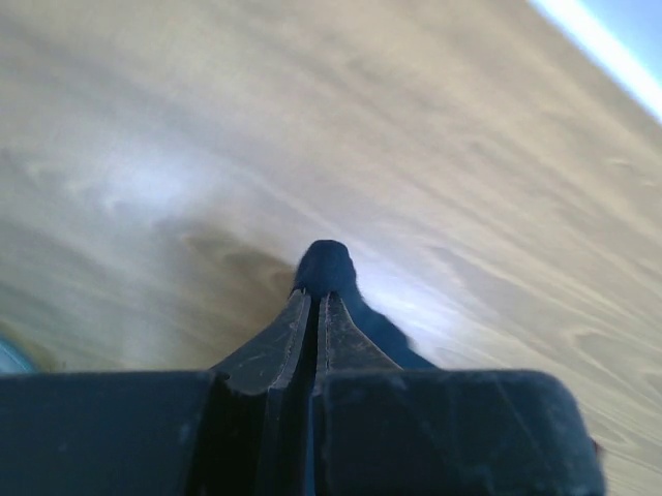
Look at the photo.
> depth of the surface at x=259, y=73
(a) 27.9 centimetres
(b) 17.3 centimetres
a
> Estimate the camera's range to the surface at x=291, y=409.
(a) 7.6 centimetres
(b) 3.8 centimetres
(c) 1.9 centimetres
a
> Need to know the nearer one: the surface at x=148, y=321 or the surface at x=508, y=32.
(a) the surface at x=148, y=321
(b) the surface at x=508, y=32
a
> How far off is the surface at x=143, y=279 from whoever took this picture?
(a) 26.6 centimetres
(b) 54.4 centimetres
a
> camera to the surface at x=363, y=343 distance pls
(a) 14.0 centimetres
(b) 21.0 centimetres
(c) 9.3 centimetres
c
